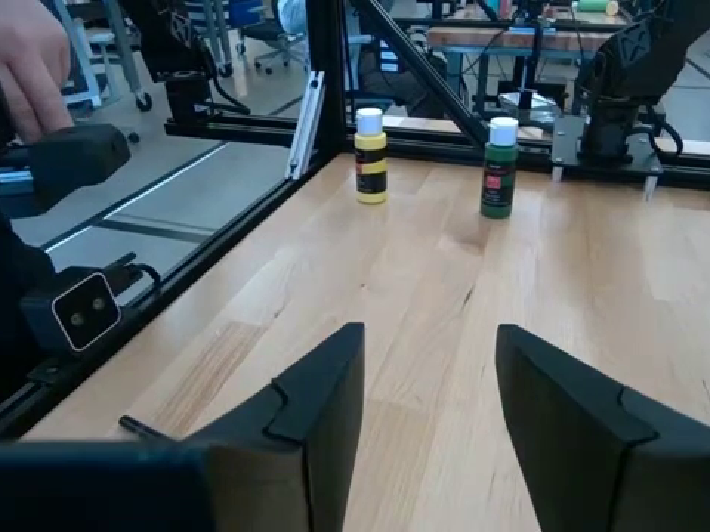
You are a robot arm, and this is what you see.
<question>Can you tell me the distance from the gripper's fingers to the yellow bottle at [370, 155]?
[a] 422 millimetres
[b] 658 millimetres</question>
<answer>[a]</answer>
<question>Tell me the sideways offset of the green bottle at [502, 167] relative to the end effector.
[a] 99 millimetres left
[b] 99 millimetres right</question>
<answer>[b]</answer>
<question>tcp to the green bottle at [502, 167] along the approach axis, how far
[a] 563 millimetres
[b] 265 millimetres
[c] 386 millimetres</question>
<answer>[c]</answer>
